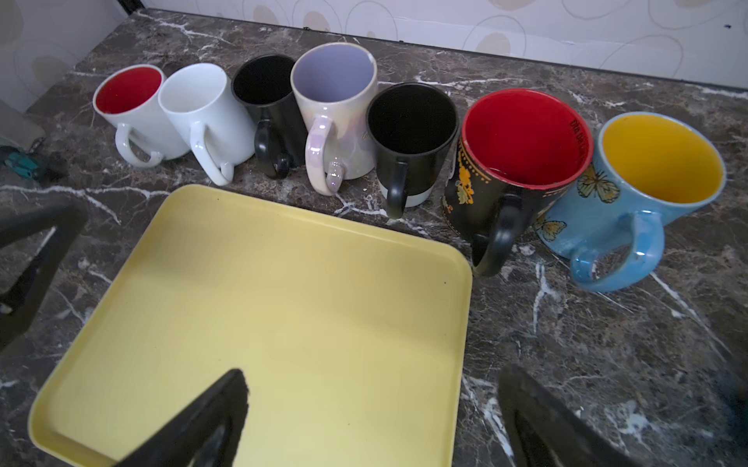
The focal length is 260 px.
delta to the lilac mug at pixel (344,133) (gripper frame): left by 27 mm, then up by 50 mm, then forward by 222 mm
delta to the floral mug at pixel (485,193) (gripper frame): right by 99 mm, then up by 13 mm, then forward by 150 mm
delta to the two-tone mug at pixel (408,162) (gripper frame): right by 34 mm, then up by 34 mm, then forward by 174 mm
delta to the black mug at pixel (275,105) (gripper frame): left by 100 mm, then up by 74 mm, then forward by 242 mm
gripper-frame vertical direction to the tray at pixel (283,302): down
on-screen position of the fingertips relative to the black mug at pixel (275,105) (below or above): below
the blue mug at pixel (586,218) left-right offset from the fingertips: right by 189 mm
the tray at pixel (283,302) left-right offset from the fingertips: left by 94 mm
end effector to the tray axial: 158 mm
